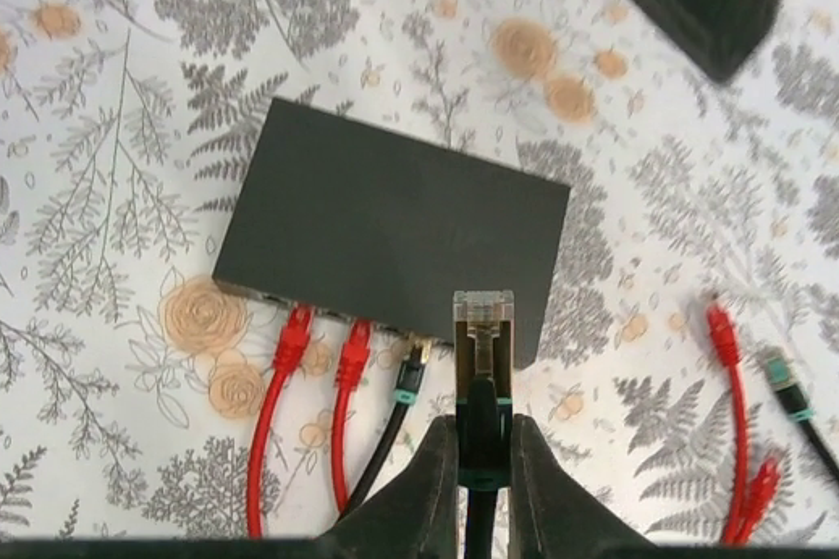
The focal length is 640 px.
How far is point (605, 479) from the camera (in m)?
0.337
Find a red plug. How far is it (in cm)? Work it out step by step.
Location: (721, 327)
Opposite edges: (714, 301), (730, 365)
Apparent size = √((730 - 714)² + (365 - 301)²) = 66 px
True size ≈ 3.7 cm
Depth = focal length × true size / apparent size = 640 × 3.7 / 66 = 35.9 cm
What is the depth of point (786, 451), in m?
0.363
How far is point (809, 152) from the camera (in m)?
0.407
